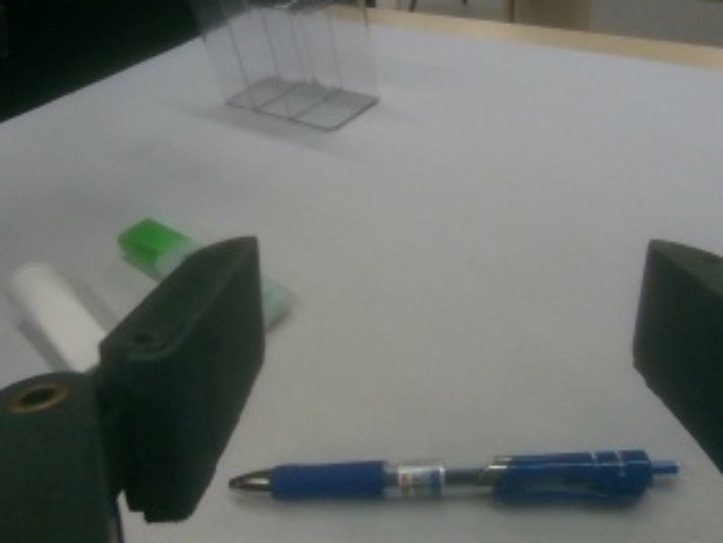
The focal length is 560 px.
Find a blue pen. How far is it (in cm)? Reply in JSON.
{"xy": [605, 474], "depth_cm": 17.6}
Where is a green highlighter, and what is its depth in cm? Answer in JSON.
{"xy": [158, 248], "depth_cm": 29.6}
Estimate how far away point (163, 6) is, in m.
0.599
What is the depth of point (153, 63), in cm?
56.4
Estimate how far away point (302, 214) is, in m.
0.327
